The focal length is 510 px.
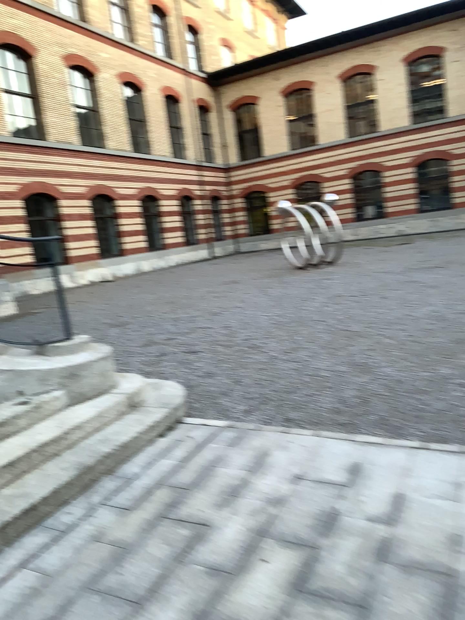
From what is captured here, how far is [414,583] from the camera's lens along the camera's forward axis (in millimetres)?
2148

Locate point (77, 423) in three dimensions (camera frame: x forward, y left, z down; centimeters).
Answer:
(362, 108, 85)

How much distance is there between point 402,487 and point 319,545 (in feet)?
2.30

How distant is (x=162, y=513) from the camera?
288cm

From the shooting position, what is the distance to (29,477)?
3139 mm

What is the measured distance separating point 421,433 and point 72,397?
8.48 ft

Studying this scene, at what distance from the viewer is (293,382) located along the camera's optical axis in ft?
16.0

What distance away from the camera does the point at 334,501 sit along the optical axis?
2.81m

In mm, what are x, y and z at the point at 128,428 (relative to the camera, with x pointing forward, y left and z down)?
(3785, 759, 924)

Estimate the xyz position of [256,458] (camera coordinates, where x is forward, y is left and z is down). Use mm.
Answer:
(3420, -168, 1028)

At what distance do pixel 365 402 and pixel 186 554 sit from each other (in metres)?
2.26

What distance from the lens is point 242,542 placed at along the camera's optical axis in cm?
253

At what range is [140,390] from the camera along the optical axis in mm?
4309

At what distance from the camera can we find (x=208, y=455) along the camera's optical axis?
3520 millimetres

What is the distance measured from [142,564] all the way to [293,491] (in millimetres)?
941

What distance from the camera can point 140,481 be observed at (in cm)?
324
